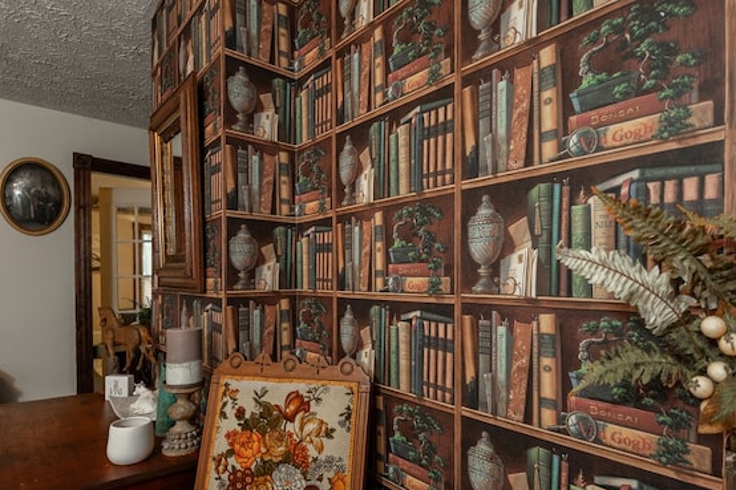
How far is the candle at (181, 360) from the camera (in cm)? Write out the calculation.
Edge pixels: (184, 328), (183, 386)
Physical size ≈ 21.9 cm
Size in the image = √((184 − 183)² + (386 − 328)²) = 58 px
Focal length ≈ 420 px
Distance = focal length × physical size ÷ size in the image = 420 × 21.9 ÷ 58 = 158.6 cm
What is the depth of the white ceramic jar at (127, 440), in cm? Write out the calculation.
Edge pixels: (130, 416), (130, 465)
Physical size ≈ 16.5 cm
Size in the image = 465 − 416 = 49 px
Distance = focal length × physical size ÷ size in the image = 420 × 16.5 ÷ 49 = 141.4 cm
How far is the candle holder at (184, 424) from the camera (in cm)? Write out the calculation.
Edge pixels: (180, 385), (180, 457)
Physical size ≈ 26.8 cm
Size in the image = 457 − 385 = 72 px
Distance = focal length × physical size ÷ size in the image = 420 × 26.8 ÷ 72 = 156.3 cm
